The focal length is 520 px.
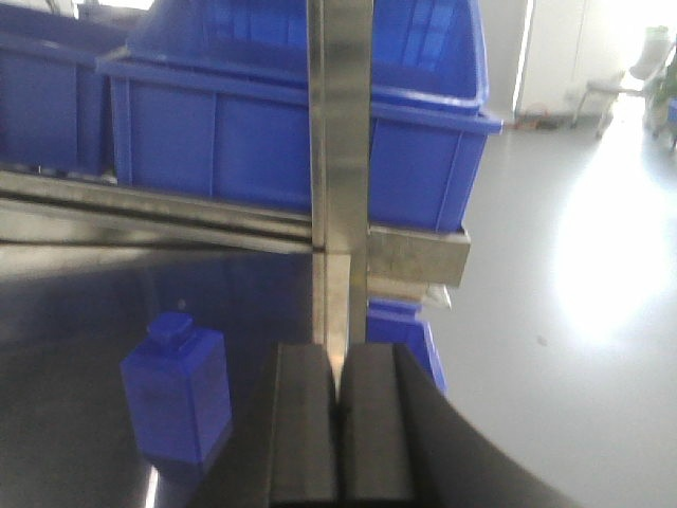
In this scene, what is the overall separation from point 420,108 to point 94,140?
0.42 metres

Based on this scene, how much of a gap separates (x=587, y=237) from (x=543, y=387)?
3.904ft

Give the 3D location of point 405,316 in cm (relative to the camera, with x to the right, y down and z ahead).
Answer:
(15.6, 18.4, 119.6)

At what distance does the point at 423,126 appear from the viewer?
1.958 feet

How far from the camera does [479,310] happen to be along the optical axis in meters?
1.86

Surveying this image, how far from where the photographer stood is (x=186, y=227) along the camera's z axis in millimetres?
607

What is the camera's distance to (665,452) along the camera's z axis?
1285 millimetres

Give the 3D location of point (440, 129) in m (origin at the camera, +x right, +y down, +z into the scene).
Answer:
(0.119, -0.125, 0.601)

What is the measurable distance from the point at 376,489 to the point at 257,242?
533 millimetres

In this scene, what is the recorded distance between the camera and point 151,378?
0.31 meters

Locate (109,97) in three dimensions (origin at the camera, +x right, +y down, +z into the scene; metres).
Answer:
(-0.294, -0.180, 0.671)

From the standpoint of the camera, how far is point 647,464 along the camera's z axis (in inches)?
49.26

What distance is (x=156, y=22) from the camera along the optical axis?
631mm

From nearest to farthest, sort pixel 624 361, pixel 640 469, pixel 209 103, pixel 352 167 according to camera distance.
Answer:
pixel 352 167
pixel 209 103
pixel 640 469
pixel 624 361

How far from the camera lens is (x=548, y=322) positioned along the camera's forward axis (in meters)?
1.80

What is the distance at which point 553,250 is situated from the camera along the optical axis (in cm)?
231.9

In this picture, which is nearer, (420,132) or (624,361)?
(420,132)

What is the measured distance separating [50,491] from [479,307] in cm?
173.2

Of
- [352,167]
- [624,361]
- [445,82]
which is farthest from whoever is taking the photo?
[624,361]

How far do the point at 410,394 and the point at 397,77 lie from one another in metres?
0.81

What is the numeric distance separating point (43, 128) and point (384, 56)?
0.52m

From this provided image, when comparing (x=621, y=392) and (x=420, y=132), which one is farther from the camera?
(x=621, y=392)
